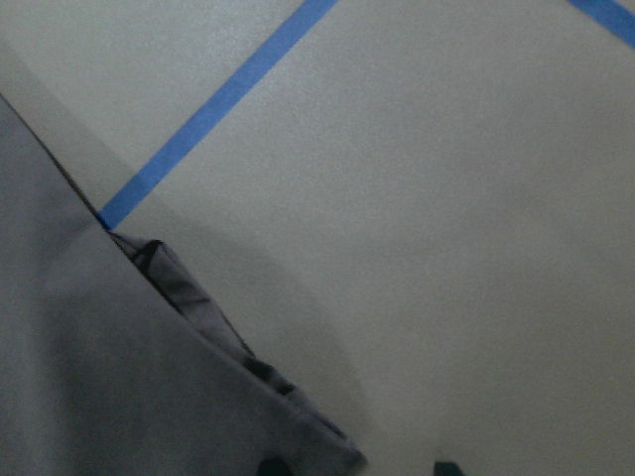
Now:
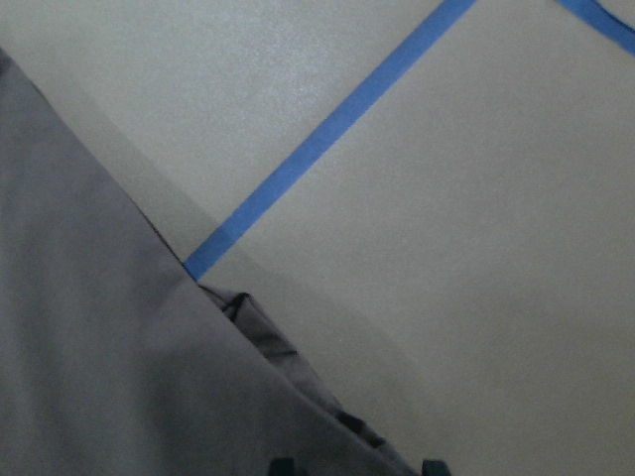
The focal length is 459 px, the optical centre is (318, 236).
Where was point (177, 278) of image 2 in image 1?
[82, 223]
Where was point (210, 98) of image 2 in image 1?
[129, 43]
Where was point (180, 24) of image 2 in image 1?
out of view
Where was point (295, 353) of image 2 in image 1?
[207, 301]
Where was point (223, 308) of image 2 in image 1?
[134, 256]
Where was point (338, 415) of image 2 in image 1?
[244, 361]
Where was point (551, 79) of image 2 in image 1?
[472, 18]
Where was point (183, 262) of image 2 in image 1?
[96, 211]
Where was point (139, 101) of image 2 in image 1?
[57, 48]
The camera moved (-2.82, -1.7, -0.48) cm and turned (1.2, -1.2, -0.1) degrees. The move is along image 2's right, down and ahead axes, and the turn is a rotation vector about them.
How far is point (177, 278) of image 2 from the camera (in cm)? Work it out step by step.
Same point in image 1: (82, 223)
Lens distortion: small
Without the rotation = (82, 223) rotated by (-1.2, 1.2, 0.1) degrees = (94, 232)
Parallax in x = 94 - 177 = -83 px
Pixels from centre = 94 - 318 = -224 px
Depth = (focal length * move right - pixels from centre * move ahead) / parallax = (459 * (-2.82) - (-224) * (-0.48)) / (-83) = (-1294.38 - 107.52) / (-83) = -1401.9 / (-83) = 16.9 cm
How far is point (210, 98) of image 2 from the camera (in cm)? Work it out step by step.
Same point in image 1: (129, 43)
Lens distortion: small
Without the rotation = (129, 43) rotated by (-1.2, 1.2, 0.1) degrees = (142, 55)
Parallax in x = 142 - 210 = -68 px
Pixels from centre = 142 - 318 = -176 px
Depth = (focal length * move right - pixels from centre * move ahead) / parallax = (459 * (-2.82) - (-176) * (-0.48)) / (-68) = (-1294.38 - 84.48) / (-68) = -1378.86 / (-68) = 20.3 cm
